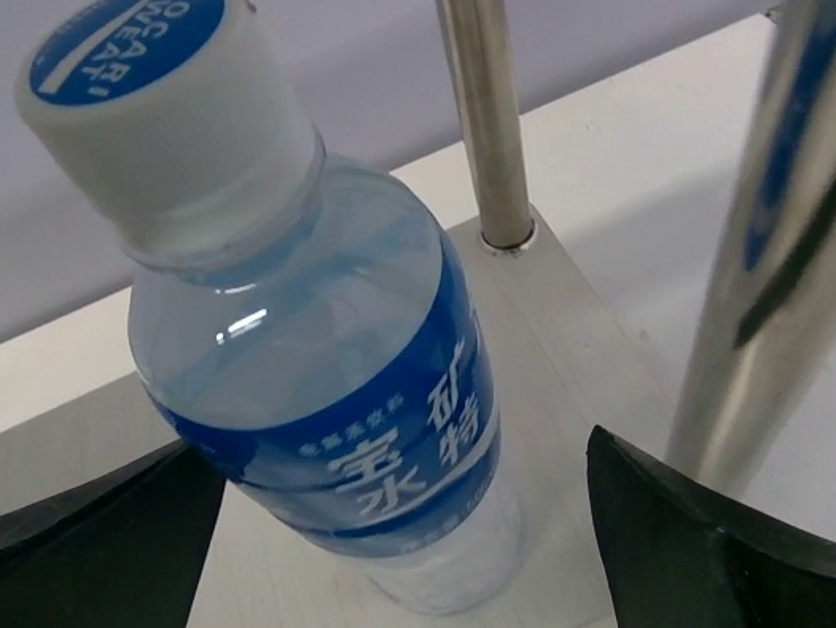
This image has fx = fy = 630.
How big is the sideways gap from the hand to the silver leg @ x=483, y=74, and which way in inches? 1.0 inches to the right
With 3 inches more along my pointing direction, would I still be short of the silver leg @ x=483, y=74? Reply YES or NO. YES
